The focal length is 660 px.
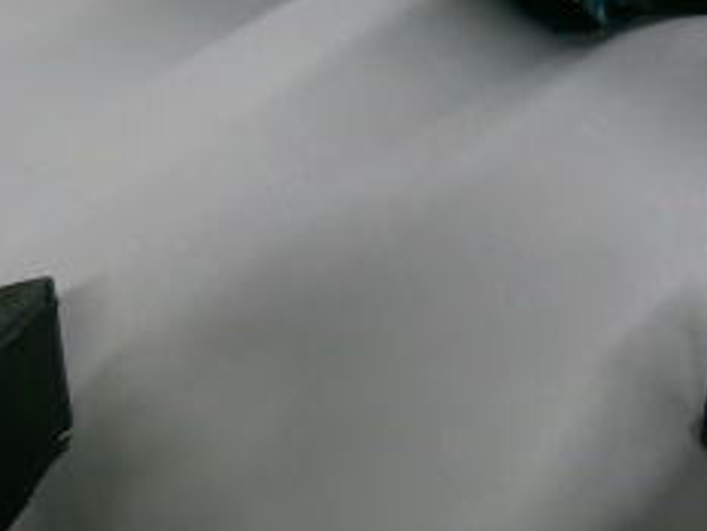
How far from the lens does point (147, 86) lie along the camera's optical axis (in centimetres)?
12.9

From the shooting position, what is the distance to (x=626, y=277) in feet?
0.38

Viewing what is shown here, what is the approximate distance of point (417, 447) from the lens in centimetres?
10.2

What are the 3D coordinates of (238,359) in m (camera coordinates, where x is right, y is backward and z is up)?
(-0.019, -0.107, -0.015)

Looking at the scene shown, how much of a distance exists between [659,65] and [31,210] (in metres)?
0.12

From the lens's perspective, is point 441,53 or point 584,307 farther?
point 441,53

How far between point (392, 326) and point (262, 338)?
0.85 inches

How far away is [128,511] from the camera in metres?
0.10

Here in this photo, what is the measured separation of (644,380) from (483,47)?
0.07m

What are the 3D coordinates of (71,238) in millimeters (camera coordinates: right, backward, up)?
(-50, -115, 5)

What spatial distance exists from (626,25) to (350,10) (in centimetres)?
5.8

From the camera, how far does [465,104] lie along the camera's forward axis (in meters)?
0.13

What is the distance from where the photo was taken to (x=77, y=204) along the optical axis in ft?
0.39

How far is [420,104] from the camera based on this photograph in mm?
129

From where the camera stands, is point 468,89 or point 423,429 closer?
point 423,429

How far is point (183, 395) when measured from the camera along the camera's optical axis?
0.10 meters

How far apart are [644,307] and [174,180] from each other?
0.09 metres

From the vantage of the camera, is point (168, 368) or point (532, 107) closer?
point (168, 368)

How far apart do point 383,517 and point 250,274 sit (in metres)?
0.04

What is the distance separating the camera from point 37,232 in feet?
0.38

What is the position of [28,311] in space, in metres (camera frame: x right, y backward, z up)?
(-0.039, -0.077, -0.005)
